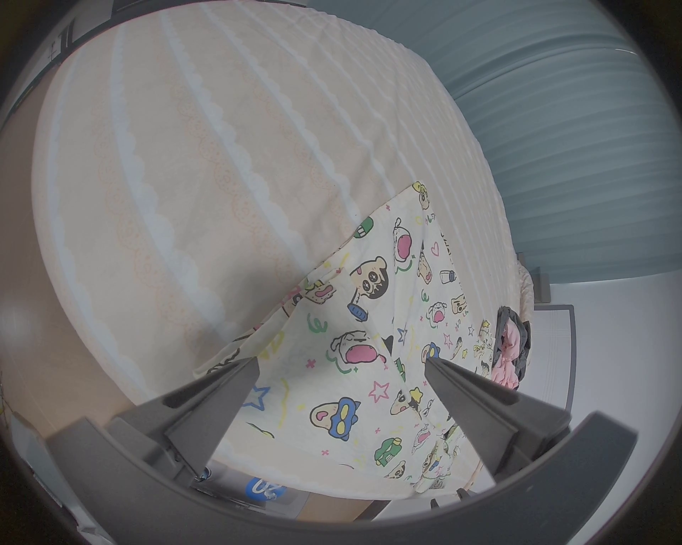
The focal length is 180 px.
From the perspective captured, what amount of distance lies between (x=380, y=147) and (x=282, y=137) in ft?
0.46

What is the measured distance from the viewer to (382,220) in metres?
0.20

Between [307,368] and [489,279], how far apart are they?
57.3cm

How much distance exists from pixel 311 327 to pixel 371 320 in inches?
2.34

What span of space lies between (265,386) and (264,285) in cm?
7.0

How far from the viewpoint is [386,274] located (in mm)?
191

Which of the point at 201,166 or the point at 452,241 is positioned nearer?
the point at 201,166

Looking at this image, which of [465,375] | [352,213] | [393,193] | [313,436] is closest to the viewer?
[465,375]

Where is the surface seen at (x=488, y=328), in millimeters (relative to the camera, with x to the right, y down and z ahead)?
(370, 139, 373)

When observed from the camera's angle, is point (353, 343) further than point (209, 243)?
Yes

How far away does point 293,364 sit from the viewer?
4.74 inches

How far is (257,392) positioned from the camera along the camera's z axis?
0.10m

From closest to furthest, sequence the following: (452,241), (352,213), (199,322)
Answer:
(199,322)
(352,213)
(452,241)

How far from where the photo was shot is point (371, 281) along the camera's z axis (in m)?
0.18

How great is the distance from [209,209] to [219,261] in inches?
1.48

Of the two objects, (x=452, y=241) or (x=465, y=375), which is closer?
(x=465, y=375)

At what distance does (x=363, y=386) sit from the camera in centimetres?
15.7

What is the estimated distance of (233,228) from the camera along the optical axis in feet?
0.39

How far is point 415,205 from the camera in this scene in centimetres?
23.1

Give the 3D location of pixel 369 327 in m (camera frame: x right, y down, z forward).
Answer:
(0.027, 0.050, 0.163)

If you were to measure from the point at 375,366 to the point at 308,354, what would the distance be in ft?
0.24

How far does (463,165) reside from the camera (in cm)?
44.2

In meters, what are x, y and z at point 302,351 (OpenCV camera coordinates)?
(-0.027, 0.057, 0.125)
